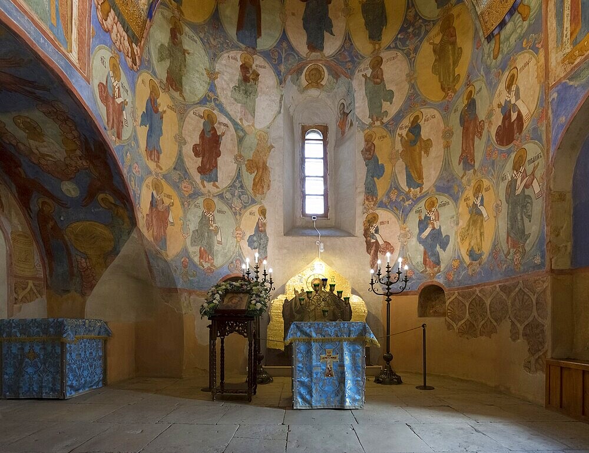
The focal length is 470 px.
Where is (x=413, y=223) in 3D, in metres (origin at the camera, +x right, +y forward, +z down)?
(3.03, 11.98, -0.08)

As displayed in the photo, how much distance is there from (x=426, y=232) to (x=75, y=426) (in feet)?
28.4

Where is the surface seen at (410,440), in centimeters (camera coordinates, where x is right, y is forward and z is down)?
(132, 534, 244)

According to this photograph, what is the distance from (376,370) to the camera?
10.5 metres

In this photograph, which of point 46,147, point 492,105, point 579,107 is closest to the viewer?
point 579,107

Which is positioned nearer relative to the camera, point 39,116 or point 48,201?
point 39,116

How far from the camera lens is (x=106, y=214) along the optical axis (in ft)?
30.4

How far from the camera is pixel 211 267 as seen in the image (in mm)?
11430

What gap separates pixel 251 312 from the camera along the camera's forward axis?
770cm

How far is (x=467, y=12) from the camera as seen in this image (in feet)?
35.4

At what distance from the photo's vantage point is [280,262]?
12.3 m

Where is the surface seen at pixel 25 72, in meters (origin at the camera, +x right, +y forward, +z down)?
(-3.61, 6.30, -2.06)

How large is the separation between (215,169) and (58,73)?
224 inches

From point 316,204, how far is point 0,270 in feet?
26.1

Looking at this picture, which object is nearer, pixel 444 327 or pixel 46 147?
pixel 46 147

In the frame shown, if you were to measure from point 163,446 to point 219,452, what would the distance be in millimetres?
681

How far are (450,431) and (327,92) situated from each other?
1016cm

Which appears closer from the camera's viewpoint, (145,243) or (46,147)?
(46,147)

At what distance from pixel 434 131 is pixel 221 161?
5415 mm

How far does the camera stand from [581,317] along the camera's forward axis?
7113 millimetres

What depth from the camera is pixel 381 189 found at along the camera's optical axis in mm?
12523

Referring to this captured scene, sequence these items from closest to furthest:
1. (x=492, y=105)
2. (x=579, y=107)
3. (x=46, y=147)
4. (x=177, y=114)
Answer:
(x=579, y=107) < (x=46, y=147) < (x=492, y=105) < (x=177, y=114)

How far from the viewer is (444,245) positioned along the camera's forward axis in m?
11.2
